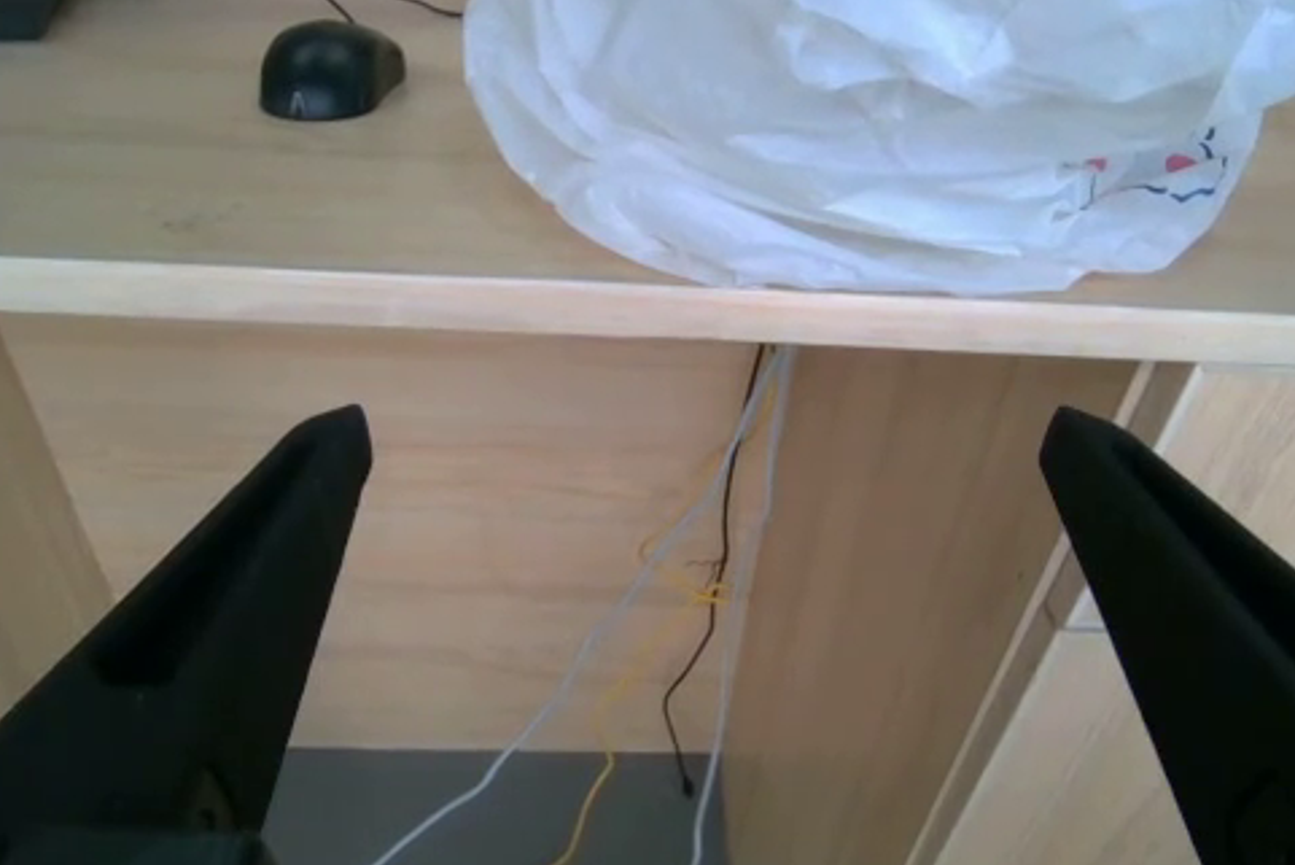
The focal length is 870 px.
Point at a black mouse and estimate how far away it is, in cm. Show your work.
Location: (335, 63)
Opposite edges: (262, 70), (405, 70)
Size in the image = 405 - 262 = 143 px
Real size ≈ 6.4 cm
Depth = focal length × real size / size in the image = 870 × 6.4 / 143 = 38.9 cm
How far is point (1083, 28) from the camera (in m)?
0.175
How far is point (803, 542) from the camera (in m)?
0.722
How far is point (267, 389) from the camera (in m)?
0.779
